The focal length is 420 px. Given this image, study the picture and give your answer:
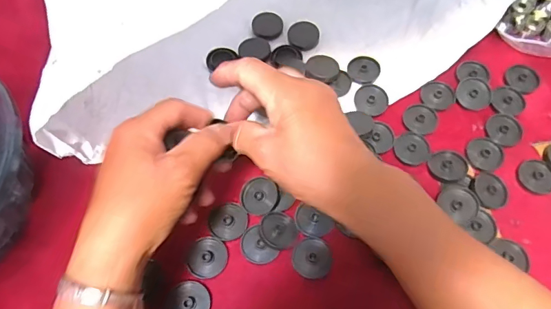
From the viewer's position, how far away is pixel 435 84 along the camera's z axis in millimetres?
413

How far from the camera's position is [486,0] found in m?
0.381

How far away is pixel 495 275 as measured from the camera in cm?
23.3

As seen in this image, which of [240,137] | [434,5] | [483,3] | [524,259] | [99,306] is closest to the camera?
[99,306]

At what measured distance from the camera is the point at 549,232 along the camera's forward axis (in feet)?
1.152

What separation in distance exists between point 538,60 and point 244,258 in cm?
36.4

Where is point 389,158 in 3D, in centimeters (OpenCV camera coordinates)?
(10.5, 0.4, 38.7)

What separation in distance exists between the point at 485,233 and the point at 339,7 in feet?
0.923

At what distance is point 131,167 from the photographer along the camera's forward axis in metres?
0.247

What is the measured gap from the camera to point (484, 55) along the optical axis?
1.411 ft

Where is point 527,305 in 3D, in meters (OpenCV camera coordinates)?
(0.135, 0.081, 0.224)

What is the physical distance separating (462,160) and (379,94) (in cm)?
9.6

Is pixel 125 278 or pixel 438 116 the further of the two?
pixel 438 116

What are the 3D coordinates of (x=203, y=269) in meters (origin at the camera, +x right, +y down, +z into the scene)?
(-0.057, 0.092, 0.340)

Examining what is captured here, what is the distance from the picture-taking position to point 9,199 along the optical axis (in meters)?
0.318

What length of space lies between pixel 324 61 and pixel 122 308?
0.934 feet

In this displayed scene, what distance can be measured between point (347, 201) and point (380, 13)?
11.37 inches

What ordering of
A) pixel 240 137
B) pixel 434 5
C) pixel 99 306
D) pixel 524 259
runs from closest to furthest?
pixel 99 306
pixel 240 137
pixel 524 259
pixel 434 5

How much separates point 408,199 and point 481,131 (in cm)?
19.2

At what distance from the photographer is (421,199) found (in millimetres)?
254

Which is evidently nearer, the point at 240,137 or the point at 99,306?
the point at 99,306

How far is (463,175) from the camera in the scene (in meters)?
0.372

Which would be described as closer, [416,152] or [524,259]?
[524,259]
